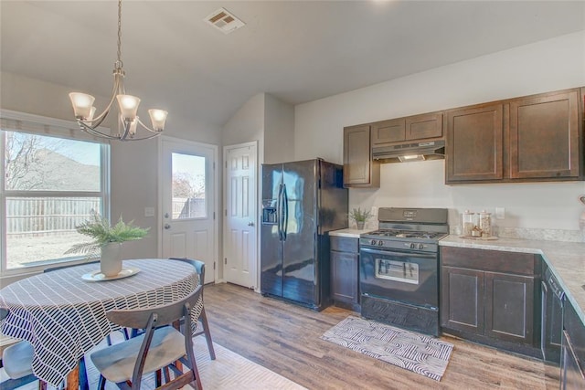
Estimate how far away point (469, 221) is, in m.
2.94
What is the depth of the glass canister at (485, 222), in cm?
285.2
